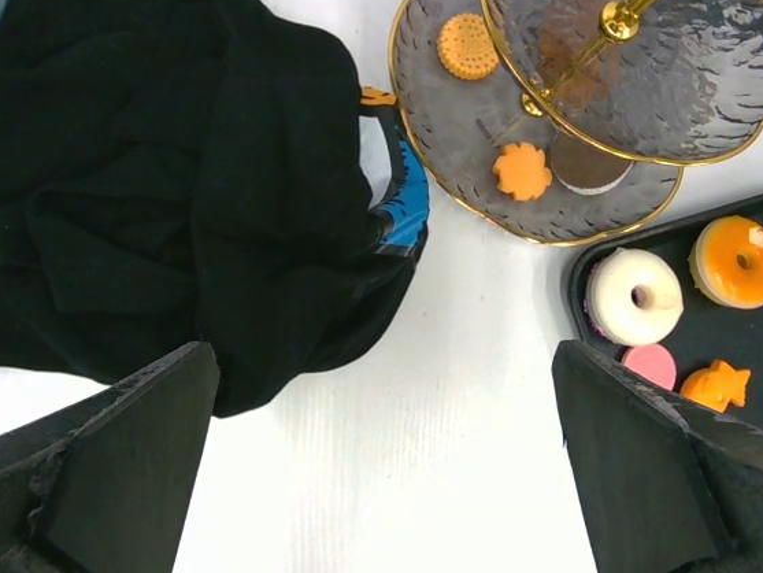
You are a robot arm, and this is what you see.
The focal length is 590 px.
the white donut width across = 0.068 metres
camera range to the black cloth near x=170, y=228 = 0.332 metres
